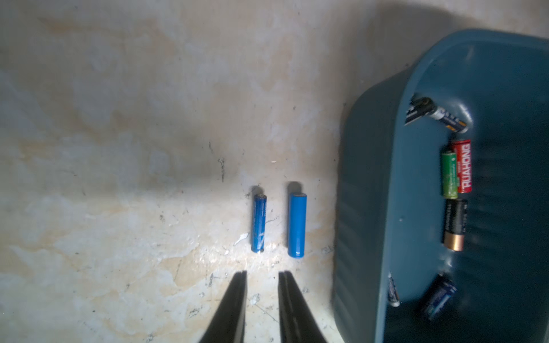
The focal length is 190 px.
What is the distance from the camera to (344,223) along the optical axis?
0.491 feet

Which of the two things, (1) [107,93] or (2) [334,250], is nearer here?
(1) [107,93]

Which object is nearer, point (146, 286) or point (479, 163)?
point (146, 286)

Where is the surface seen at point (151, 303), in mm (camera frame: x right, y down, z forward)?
(-90, 94, 146)

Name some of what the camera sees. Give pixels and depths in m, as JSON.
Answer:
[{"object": "black-and-copper battery", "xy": [455, 223], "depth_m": 0.185}, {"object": "green battery", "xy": [449, 175], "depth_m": 0.179}, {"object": "storage box", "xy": [371, 177], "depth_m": 0.118}, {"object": "thicker blue battery", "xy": [296, 223], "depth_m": 0.150}, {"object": "red battery", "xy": [463, 166], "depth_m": 0.176}, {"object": "thin blue battery", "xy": [259, 222], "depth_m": 0.146}]

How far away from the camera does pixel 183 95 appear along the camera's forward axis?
133 mm

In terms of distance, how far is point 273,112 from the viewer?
5.78 inches

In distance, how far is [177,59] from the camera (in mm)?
129

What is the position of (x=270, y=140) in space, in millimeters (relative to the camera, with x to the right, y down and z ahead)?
(1, -23, 149)

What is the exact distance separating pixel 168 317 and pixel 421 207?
0.241 m

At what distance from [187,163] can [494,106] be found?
0.258 m

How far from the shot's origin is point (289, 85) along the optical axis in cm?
14.7

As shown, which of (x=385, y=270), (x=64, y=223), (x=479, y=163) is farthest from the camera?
(x=479, y=163)

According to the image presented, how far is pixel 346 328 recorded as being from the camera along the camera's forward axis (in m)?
0.147

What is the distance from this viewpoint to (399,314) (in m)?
0.193

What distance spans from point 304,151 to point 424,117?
11.8 centimetres

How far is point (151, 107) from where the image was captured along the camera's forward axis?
5.10 inches

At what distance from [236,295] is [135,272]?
110mm
